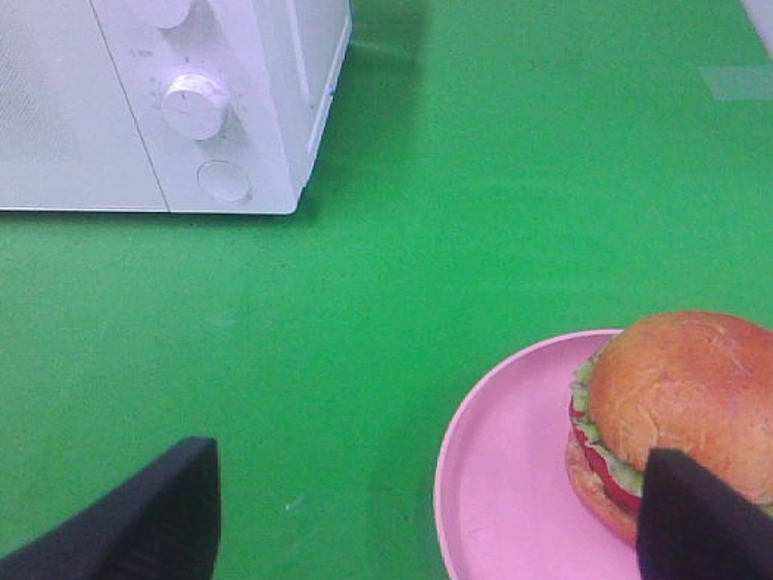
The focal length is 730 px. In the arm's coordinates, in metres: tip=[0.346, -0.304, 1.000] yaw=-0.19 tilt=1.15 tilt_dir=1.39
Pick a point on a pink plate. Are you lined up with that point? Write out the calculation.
Pink plate: pixel (519, 521)
Going straight down, the gripper lands: below the image
Offset right in the image ≈ 0.041 m
Offset up in the image ≈ 0.127 m
Image right, in the arm's axes = (cos(yaw), sin(yaw)) = (cos(-0.19), sin(-0.19)) = (0.982, -0.189)
Image up, in the arm's axes = (-sin(yaw), cos(yaw)) = (0.189, 0.982)
Move = offset right · image right + offset up · image up = 0.041 · (0.982, -0.189) + 0.127 · (0.189, 0.982) = (0.064, 0.117) m
New position = tip + move = (0.346, -0.304) + (0.064, 0.117) = (0.410, -0.187) m
Length of the move = √(0.064² + 0.117²) = 0.133 m
Lined up (within 0.02 m)? 0.133 ≥ 0.02, so no
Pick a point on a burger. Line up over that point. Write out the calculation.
Burger: pixel (697, 396)
Going straight down, the gripper lands: below the image
Offset right in the image ≈ 0.109 m
Offset up in the image ≈ 0.127 m
Image right, in the arm's axes = (cos(yaw), sin(yaw)) = (cos(-0.19), sin(-0.19)) = (0.982, -0.189)
Image up, in the arm's axes = (-sin(yaw), cos(yaw)) = (0.189, 0.982)
Move = offset right · image right + offset up · image up = 0.109 · (0.982, -0.189) + 0.127 · (0.189, 0.982) = (0.131, 0.104) m
New position = tip + move = (0.346, -0.304) + (0.131, 0.104) = (0.477, -0.200) m
Length of the move = √(0.131² + 0.104²) = 0.167 m
Lined up already (within 0.02 m)? 0.167 ≥ 0.02, so no
